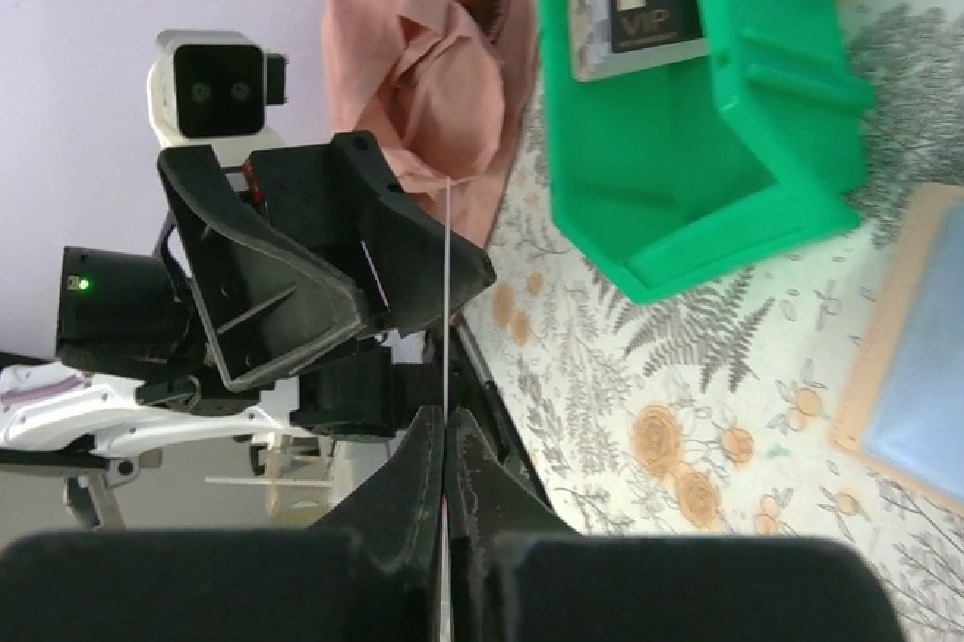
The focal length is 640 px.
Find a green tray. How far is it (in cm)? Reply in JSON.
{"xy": [706, 148], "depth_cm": 32.7}
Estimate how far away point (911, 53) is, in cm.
23.5
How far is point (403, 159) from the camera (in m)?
0.530
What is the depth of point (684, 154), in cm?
34.1
